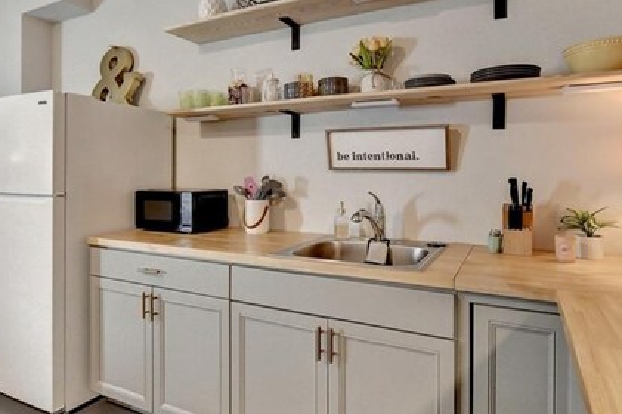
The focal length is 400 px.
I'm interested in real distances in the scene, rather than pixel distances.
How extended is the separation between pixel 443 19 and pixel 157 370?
7.07 ft

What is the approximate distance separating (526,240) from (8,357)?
2.63 meters

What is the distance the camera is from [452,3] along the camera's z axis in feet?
6.05

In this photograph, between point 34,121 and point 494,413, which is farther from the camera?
point 34,121

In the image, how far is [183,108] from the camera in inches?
92.8

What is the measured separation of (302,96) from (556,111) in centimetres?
115

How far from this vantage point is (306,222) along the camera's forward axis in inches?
89.7

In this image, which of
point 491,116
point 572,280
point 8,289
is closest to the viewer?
point 572,280

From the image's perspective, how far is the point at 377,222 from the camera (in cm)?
202

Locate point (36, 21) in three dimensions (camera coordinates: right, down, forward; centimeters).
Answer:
(-213, -144, 300)

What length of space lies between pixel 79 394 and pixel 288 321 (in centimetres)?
134

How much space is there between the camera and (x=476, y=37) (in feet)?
5.95

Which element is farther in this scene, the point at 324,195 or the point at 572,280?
the point at 324,195

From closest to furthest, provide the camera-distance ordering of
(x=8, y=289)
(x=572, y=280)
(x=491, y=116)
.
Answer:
(x=572, y=280)
(x=491, y=116)
(x=8, y=289)

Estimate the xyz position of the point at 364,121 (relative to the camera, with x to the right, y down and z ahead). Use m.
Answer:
(0.28, -0.45, 2.08)

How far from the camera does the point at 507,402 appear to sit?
1323 mm

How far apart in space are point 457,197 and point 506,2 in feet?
2.96

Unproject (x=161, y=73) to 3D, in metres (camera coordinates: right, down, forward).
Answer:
(-1.02, -0.91, 2.67)

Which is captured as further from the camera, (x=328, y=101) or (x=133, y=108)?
(x=133, y=108)

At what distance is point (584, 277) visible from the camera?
135cm

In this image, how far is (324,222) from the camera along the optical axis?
2233mm

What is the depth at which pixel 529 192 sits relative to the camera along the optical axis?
65.2 inches

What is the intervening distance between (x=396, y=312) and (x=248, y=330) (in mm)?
638
